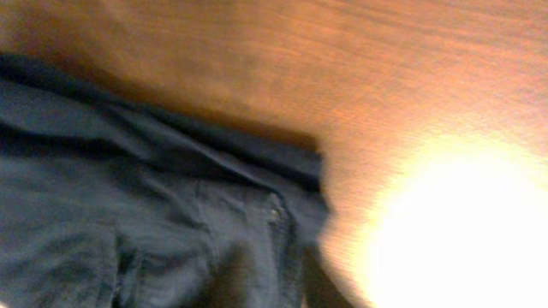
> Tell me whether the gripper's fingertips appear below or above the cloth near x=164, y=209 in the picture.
below
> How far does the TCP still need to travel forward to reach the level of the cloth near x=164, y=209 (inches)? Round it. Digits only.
3
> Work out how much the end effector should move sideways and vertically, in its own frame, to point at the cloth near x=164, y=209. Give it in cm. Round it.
left by 7 / down by 3
